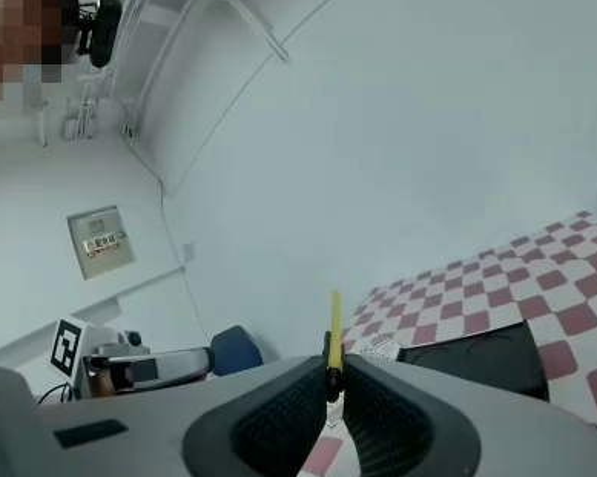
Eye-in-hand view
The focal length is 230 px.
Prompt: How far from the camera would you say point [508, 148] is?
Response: The depth of point [508, 148] is 529 millimetres.

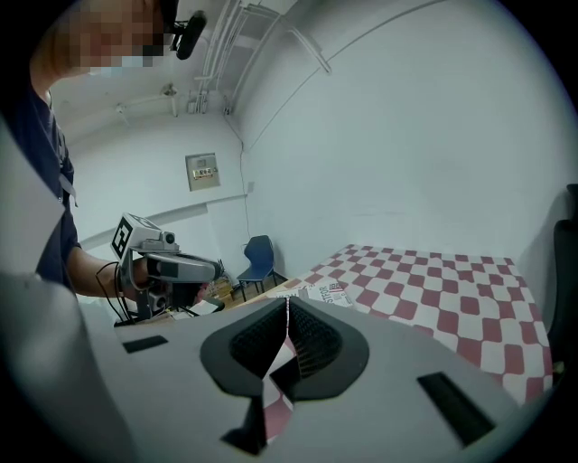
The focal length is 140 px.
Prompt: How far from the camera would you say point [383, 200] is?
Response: The depth of point [383, 200] is 650 millimetres.

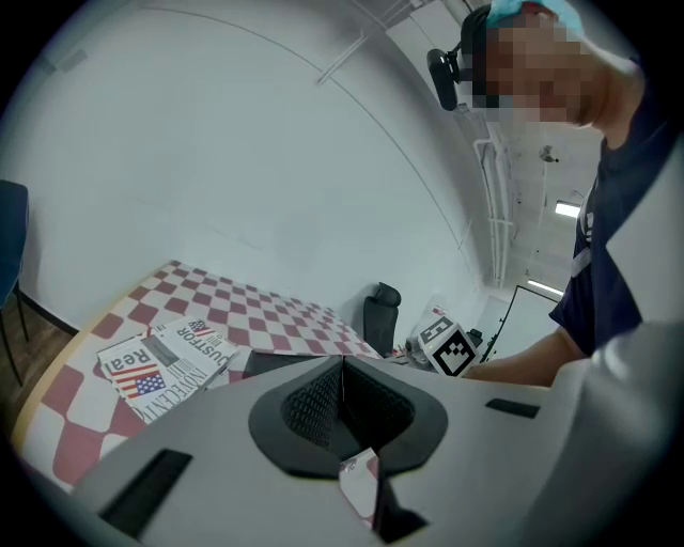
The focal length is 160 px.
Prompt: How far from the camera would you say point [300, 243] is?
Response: The depth of point [300, 243] is 821 millimetres.

